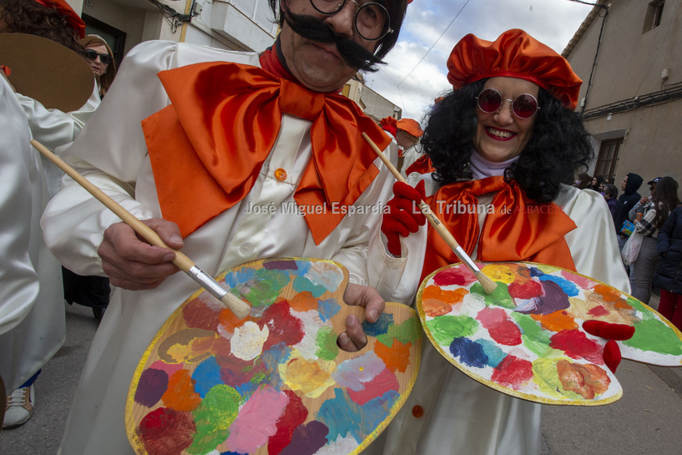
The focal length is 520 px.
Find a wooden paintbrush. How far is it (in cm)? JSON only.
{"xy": [153, 237], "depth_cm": 62.8}
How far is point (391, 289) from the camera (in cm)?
91.2
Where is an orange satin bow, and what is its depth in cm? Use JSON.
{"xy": [246, 136], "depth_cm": 78.5}
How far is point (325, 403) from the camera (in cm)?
63.0
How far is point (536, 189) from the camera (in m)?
0.95
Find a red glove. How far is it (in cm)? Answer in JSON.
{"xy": [402, 214], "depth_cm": 87.3}
